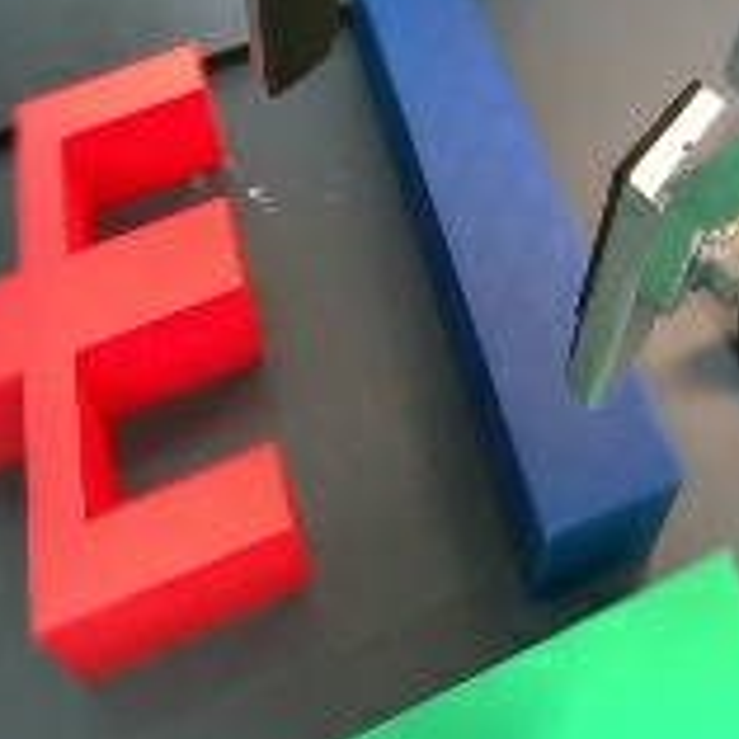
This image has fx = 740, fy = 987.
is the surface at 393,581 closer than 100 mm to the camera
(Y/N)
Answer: N
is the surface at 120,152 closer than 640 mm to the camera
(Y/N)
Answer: Y
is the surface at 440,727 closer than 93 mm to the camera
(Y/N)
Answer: N
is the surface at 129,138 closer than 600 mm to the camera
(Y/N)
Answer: Y
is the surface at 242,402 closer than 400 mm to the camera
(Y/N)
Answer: Y
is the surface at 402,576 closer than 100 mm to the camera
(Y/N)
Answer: N
